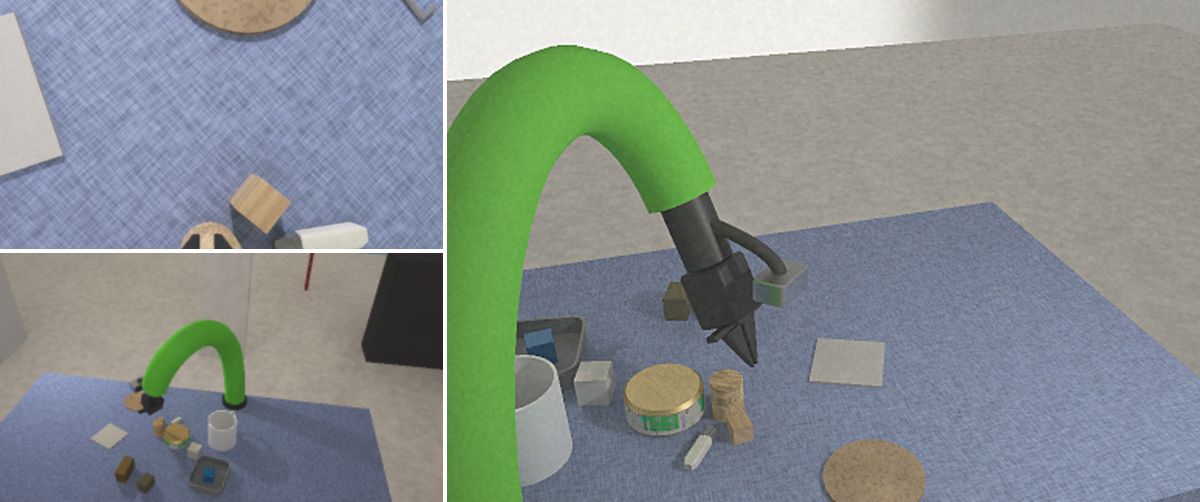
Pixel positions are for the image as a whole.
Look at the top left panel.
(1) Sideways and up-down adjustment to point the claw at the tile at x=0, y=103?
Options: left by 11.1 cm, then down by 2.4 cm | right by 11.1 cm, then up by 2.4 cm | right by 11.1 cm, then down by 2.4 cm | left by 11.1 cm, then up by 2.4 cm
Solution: left by 11.1 cm, then up by 2.4 cm
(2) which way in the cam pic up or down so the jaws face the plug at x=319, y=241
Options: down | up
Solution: down
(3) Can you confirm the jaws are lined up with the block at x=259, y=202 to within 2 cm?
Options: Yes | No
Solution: No
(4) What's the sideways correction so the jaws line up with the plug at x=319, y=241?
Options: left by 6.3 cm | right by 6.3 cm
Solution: right by 6.3 cm
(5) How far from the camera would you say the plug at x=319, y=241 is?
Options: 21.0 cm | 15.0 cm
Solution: 15.0 cm
